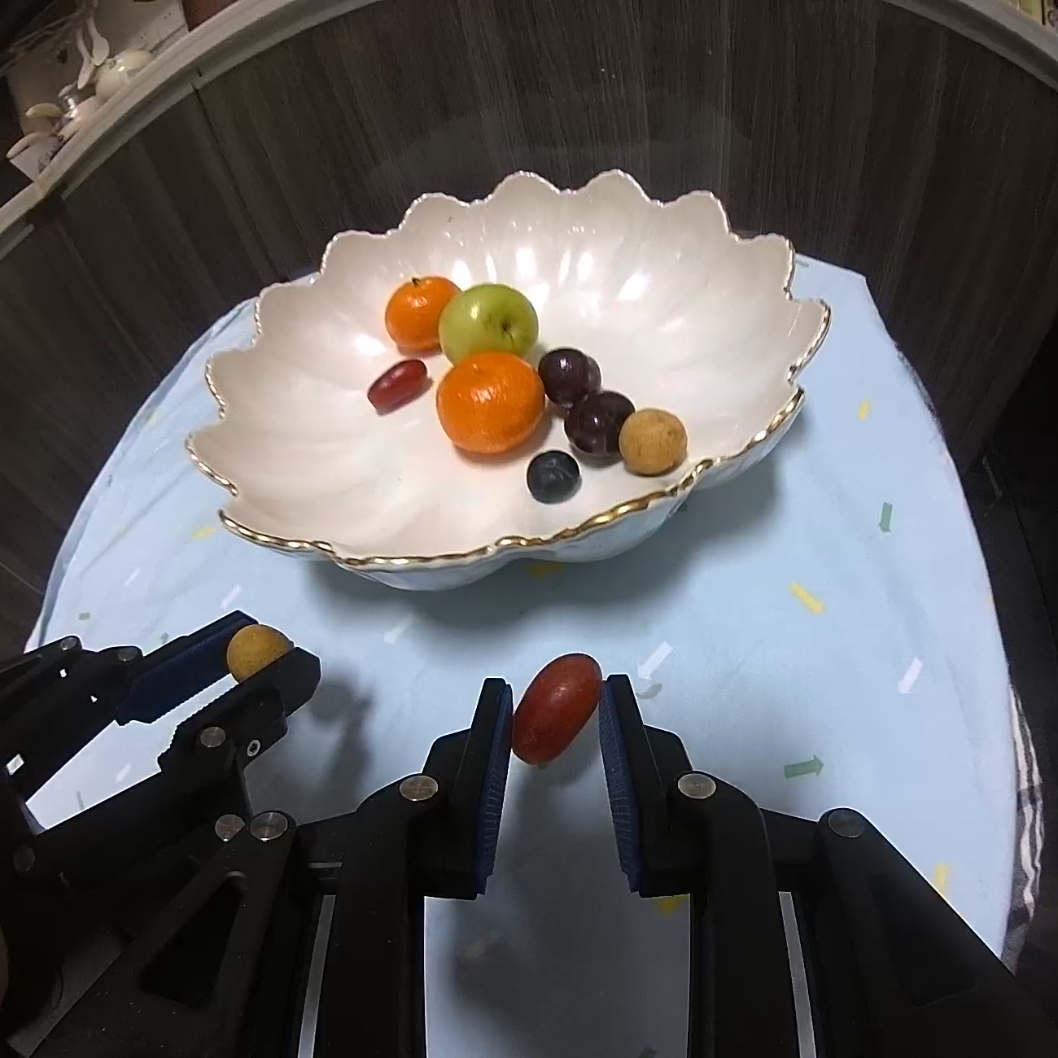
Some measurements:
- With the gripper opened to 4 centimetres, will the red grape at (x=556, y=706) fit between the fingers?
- Yep
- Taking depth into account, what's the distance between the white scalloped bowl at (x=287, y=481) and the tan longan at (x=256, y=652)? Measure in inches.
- Approximately 3.9 inches.
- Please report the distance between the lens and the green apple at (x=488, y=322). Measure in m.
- About 0.213 metres.
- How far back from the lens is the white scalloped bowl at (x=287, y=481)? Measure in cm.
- About 20.2 centimetres from the camera.
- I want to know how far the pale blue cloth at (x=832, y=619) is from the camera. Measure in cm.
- The camera is 16.5 centimetres from the pale blue cloth at (x=832, y=619).
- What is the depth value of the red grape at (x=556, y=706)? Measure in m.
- The red grape at (x=556, y=706) sits about 0.117 metres away.
